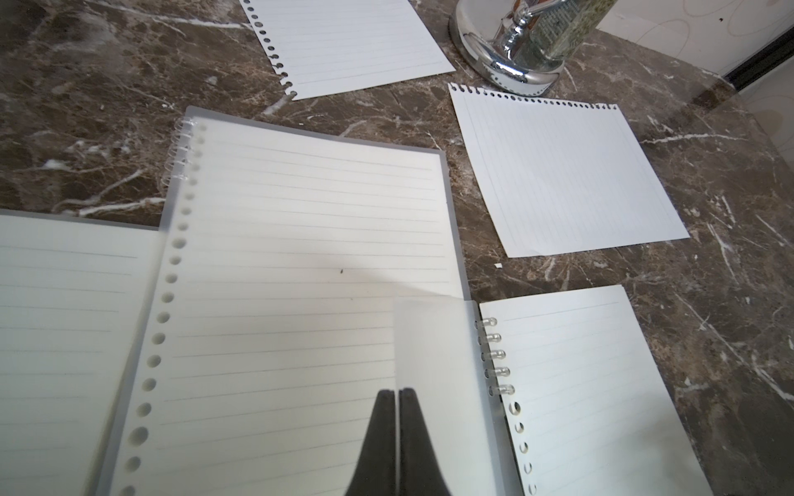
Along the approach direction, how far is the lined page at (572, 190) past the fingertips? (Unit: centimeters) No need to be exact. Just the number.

21

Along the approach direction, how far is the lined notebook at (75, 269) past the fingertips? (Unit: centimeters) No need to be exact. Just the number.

6

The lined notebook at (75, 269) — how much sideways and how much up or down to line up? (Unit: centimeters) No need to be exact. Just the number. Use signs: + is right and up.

(-16, 2)

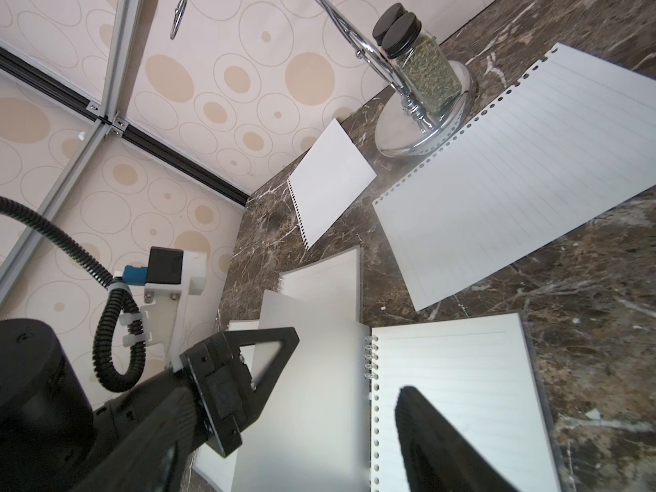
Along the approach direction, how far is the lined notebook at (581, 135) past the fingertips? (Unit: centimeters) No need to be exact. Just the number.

20

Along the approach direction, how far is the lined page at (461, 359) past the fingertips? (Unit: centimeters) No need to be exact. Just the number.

12

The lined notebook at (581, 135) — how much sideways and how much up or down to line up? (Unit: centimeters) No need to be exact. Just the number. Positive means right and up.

(25, 6)

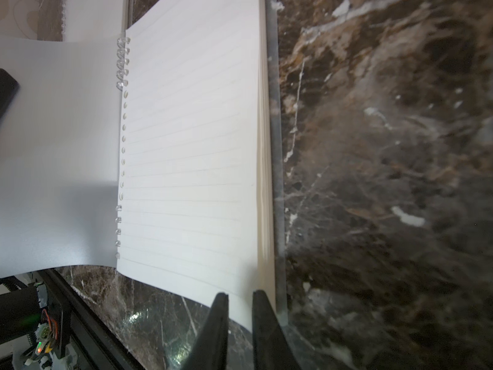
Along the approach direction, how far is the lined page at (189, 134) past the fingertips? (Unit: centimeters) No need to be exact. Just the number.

8

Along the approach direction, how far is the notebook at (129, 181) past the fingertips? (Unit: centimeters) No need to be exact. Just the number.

11

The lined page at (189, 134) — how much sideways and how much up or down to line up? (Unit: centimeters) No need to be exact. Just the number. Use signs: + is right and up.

(-4, 5)

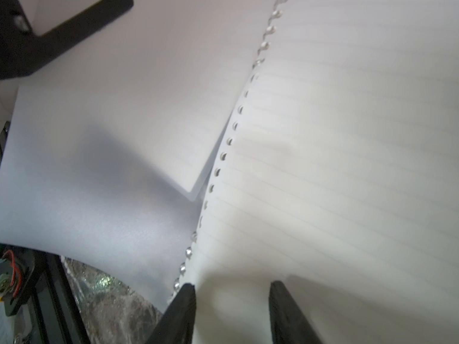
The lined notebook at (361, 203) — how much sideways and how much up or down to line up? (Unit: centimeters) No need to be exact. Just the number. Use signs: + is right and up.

(6, 4)

